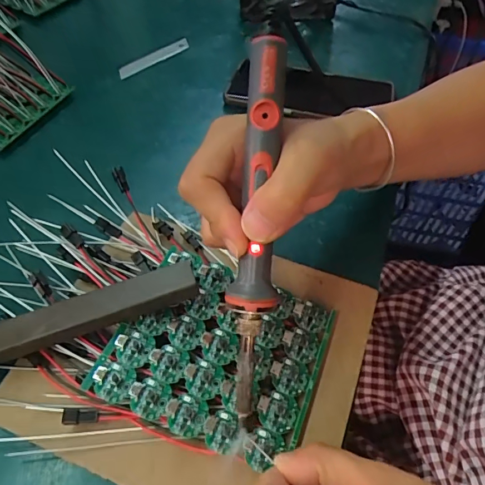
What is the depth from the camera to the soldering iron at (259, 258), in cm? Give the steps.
Edges: (259, 34), (247, 420)
True size parallel to the image plane ≈ 19.8 cm
Apparent size = √((259 - 247)² + (420 - 34)²) = 386 px
Focal length ≈ 430 px
Depth = focal length · true size / apparent size = 430 · 19.8 / 386 = 22.1 cm
